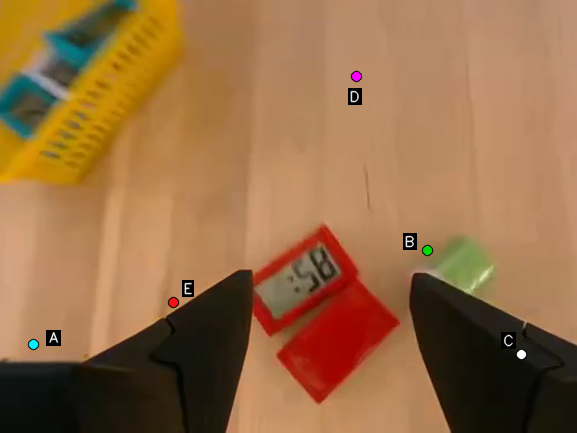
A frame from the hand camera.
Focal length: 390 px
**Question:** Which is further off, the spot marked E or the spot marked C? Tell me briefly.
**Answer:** The spot marked E.

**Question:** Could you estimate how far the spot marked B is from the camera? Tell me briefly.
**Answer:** The camera is 8.9 inches from the spot marked B.

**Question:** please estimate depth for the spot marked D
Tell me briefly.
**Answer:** 9.9 inches from the camera.

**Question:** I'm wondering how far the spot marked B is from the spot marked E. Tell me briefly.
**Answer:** approx 6.1 inches

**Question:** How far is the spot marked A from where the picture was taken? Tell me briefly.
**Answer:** About 9.4 inches from the camera.

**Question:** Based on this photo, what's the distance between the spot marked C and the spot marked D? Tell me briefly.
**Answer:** Estimated: 8.7 inches.

